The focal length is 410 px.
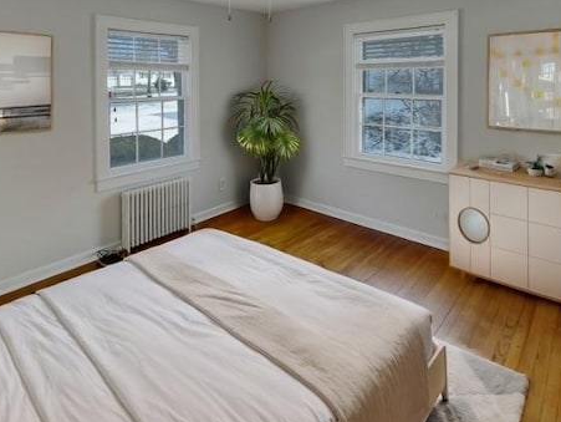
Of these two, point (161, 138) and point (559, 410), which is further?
point (161, 138)

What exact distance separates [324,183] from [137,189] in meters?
2.24

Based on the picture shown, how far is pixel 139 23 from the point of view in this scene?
3.61m

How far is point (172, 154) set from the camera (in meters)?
4.35

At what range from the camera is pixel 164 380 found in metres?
1.41

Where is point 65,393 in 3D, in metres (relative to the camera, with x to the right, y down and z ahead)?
(-0.71, 0.60, 1.33)

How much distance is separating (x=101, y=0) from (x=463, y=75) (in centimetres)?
327

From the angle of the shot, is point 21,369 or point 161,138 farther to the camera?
point 161,138

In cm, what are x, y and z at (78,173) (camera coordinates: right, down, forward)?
(-179, -33, 344)

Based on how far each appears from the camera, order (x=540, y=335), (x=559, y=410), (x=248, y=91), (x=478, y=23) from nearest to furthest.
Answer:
1. (x=559, y=410)
2. (x=540, y=335)
3. (x=478, y=23)
4. (x=248, y=91)

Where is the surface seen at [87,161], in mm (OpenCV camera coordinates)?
(-1733, -447, 3481)

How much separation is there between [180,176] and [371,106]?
2218mm

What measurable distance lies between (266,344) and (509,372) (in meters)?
1.59

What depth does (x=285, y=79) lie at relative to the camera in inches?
198

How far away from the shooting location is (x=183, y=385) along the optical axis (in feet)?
4.60

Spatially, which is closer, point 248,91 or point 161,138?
point 161,138

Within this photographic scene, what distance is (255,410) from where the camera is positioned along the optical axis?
1.33 metres

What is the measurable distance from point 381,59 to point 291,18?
4.21 ft

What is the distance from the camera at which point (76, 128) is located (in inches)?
131

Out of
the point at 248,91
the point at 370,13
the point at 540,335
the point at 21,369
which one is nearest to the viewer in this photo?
the point at 21,369

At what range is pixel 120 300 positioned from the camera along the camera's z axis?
1.89m

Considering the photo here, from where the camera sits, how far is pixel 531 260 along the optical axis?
3.23 meters

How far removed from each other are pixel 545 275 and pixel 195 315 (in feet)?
8.69
